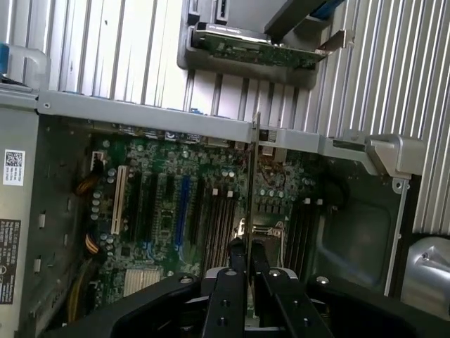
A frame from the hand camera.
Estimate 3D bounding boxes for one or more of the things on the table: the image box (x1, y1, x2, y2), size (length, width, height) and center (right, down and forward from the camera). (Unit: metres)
silver metal part: [318, 30, 355, 54], [0.020, 0.013, 0.126], [0.116, -0.141, 0.351] m

